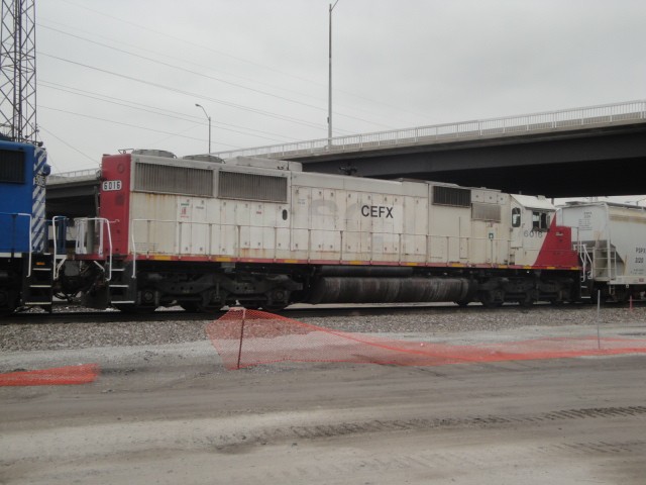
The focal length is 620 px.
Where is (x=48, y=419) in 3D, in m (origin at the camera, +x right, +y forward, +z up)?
(-2.71, 6.18, -1.75)

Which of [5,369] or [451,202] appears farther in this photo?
[451,202]

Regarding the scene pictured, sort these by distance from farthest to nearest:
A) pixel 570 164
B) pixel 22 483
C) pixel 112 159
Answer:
pixel 570 164 → pixel 112 159 → pixel 22 483

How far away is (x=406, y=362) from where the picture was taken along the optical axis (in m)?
9.91

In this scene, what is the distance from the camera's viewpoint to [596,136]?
27.7 meters

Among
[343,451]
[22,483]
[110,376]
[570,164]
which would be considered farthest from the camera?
[570,164]

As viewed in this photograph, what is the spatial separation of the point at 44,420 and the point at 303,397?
2.80m

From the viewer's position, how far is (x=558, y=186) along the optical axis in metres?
38.5

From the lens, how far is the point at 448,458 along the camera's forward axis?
5.25 metres

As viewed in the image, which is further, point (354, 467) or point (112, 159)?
point (112, 159)

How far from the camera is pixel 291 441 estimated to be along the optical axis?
568 centimetres

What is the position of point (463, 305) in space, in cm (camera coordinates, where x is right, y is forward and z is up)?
(526, 2334, -236)

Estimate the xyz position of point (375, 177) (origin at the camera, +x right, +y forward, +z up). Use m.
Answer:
(3.06, 36.03, 3.75)

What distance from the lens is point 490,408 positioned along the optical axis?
6.98 m

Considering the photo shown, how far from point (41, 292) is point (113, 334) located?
2.79 metres

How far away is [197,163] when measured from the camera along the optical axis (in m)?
16.6

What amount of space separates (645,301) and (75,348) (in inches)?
1071

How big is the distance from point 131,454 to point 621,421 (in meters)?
4.90

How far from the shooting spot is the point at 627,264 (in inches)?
1033

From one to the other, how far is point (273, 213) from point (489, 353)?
851 cm

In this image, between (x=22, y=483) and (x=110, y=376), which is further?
(x=110, y=376)

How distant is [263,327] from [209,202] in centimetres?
603

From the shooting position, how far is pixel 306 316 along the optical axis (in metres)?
17.2
